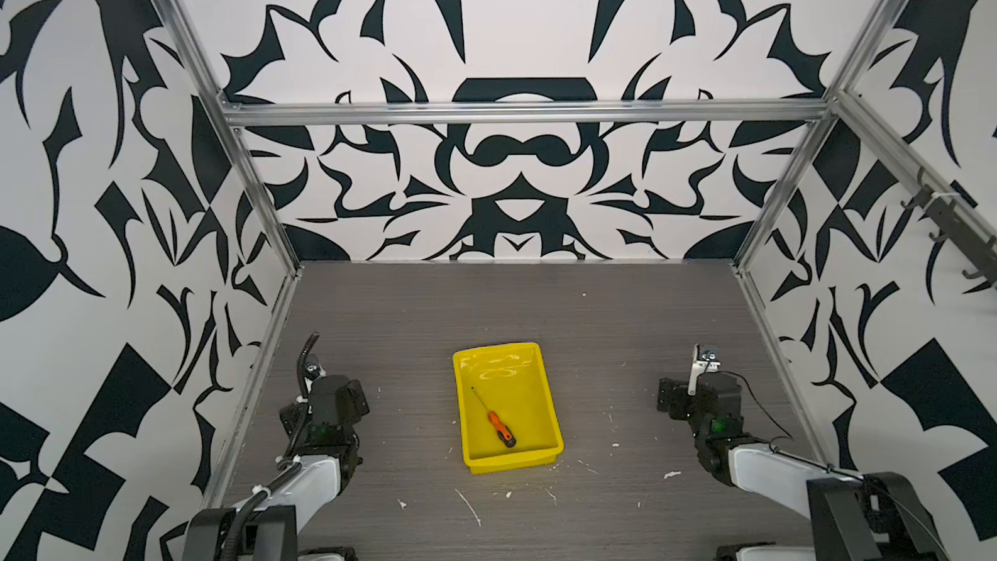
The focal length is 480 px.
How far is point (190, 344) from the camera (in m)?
0.888
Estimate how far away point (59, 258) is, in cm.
61.3
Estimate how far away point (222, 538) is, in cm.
47.3
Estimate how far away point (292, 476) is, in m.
0.560
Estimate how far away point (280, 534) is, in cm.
44.5
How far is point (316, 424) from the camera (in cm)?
70.1
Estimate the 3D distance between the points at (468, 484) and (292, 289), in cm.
70.4
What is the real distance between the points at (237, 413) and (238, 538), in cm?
63.3
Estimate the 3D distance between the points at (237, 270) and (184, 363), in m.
0.258
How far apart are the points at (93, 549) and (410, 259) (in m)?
0.838
